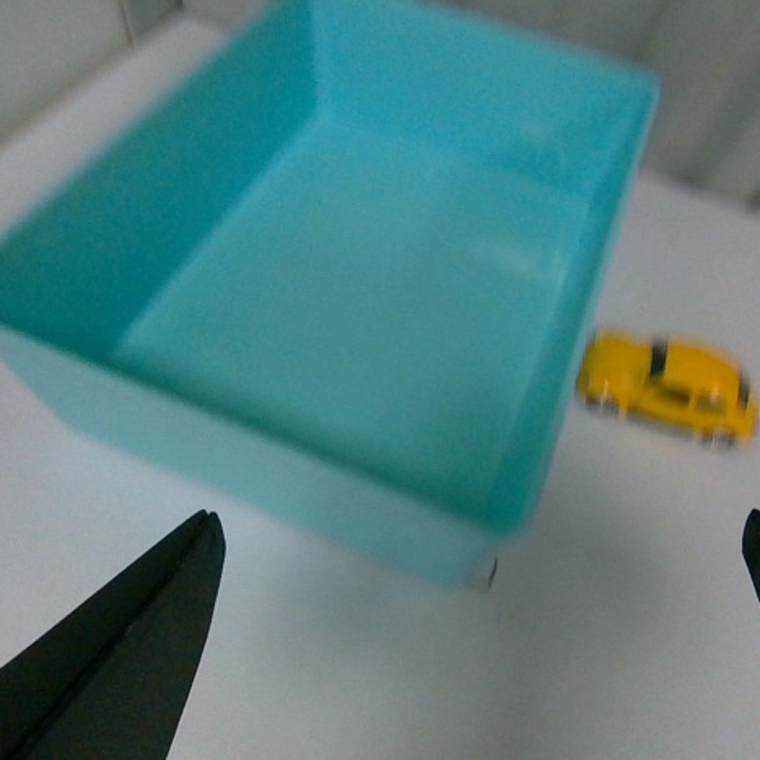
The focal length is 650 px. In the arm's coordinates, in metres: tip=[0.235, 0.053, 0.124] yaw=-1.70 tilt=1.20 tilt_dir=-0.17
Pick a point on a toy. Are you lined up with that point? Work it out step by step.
Toy: pixel (669, 386)
Spot straight below the gripper: (367, 751)
Error right in the image ≈ 0.152 m
Error up in the image ≈ 0.173 m
Image right, in the arm's axes = (cos(yaw), sin(yaw)) = (cos(-1.70), sin(-1.70)) = (-0.129, -0.992)
Image up, in the arm's axes = (-sin(yaw), cos(yaw)) = (0.992, -0.129)
Move = error right × image right + error up × image up = 0.152 × (-0.129, -0.992) + 0.173 × (0.992, -0.129) = (0.152, -0.173) m
Goal = tip + move = (0.235, 0.053) + (0.152, -0.173) = (0.387, -0.120) m
Distance to move = √(0.152² + (-0.173)²) = 0.230 m
Lined up (within 0.02 m)? 0.230 ≥ 0.02, so no
